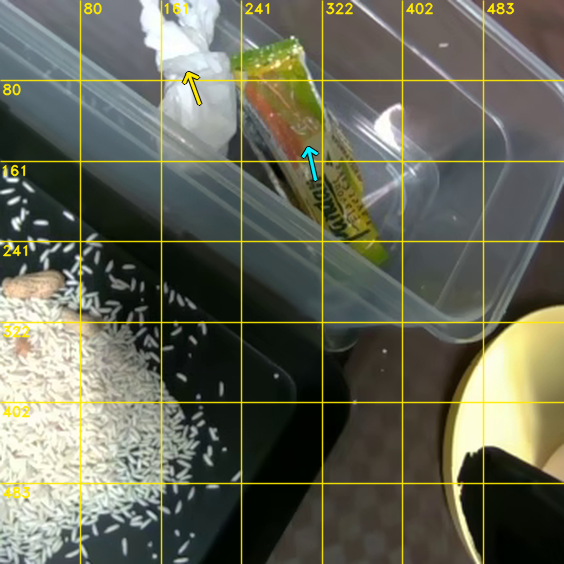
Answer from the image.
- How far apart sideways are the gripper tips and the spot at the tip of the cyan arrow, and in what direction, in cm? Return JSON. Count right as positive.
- {"right_cm": 4.6}
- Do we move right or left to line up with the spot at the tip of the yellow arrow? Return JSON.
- {"result": "left"}
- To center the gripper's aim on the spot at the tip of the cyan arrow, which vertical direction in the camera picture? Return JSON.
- {"result": "up"}
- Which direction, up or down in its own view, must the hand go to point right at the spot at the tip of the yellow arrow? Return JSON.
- {"result": "up"}
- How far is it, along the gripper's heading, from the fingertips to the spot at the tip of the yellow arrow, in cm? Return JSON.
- {"result_cm": 20.3}
